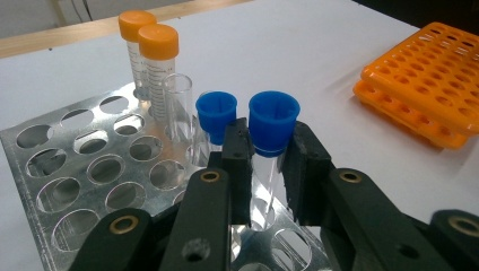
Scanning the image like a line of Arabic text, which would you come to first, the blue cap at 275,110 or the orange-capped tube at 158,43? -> the blue cap
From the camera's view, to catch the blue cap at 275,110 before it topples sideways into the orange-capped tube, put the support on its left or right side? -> left
